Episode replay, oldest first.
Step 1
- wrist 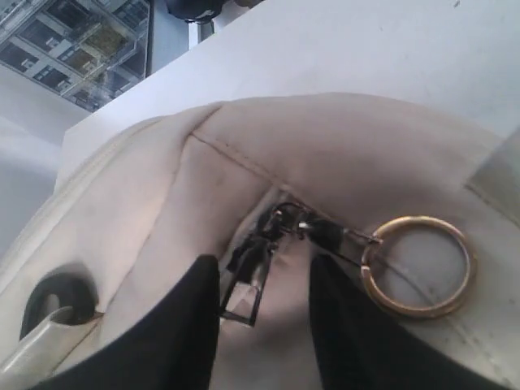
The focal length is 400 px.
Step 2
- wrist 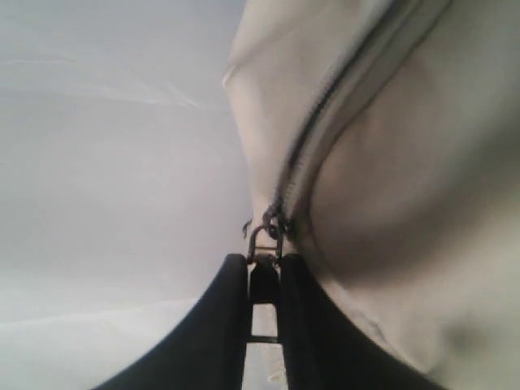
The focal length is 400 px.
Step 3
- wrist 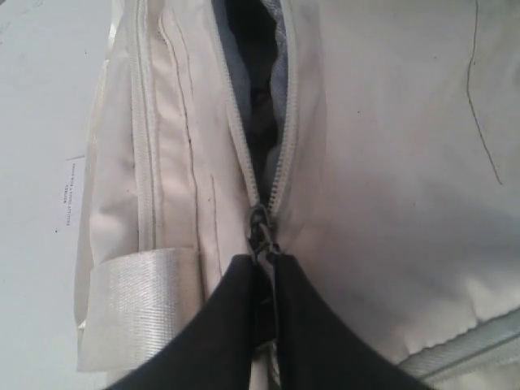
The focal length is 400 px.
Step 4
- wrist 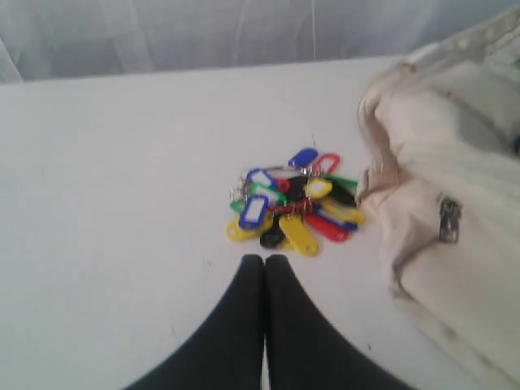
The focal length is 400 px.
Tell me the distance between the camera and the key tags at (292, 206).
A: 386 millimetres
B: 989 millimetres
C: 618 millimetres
A: 386 millimetres
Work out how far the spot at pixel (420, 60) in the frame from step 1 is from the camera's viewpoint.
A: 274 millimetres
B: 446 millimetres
A: 274 millimetres
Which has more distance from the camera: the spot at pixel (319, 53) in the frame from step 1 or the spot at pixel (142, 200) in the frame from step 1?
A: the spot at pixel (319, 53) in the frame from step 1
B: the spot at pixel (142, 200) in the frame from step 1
A: the spot at pixel (319, 53) in the frame from step 1
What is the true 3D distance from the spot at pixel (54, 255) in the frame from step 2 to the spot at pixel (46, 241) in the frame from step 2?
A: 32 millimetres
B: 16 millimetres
B: 16 millimetres
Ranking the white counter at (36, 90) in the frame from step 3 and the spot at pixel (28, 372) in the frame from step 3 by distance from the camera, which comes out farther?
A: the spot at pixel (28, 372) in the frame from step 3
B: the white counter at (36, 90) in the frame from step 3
B: the white counter at (36, 90) in the frame from step 3
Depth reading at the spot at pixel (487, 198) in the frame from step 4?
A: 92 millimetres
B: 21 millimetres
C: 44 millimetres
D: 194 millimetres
D: 194 millimetres
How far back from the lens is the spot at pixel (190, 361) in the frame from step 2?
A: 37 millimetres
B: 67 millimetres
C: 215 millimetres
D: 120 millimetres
B: 67 millimetres
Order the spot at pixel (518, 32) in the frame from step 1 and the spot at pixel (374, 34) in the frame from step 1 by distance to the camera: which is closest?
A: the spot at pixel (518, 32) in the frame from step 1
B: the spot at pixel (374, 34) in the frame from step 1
A: the spot at pixel (518, 32) in the frame from step 1
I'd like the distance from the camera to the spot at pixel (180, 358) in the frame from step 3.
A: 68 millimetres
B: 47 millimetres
A: 68 millimetres
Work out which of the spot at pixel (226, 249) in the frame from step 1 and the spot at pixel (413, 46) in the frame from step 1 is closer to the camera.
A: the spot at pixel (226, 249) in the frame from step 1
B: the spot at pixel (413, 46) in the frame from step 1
A: the spot at pixel (226, 249) in the frame from step 1
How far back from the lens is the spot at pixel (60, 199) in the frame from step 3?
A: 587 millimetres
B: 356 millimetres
B: 356 millimetres
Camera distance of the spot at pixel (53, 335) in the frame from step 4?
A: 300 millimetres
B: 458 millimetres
A: 300 millimetres
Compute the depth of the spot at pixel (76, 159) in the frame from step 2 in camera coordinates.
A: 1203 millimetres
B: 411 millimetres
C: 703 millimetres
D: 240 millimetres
B: 411 millimetres
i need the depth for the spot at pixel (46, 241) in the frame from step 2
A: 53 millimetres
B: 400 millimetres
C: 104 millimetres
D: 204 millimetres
B: 400 millimetres
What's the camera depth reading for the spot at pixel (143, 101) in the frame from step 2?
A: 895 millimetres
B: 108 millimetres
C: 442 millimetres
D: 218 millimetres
C: 442 millimetres
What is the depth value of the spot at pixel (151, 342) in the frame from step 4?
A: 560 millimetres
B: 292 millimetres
B: 292 millimetres
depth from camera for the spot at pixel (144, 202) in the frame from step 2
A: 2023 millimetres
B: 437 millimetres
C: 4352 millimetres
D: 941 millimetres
B: 437 millimetres
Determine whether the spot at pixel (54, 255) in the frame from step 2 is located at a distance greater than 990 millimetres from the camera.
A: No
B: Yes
A: No
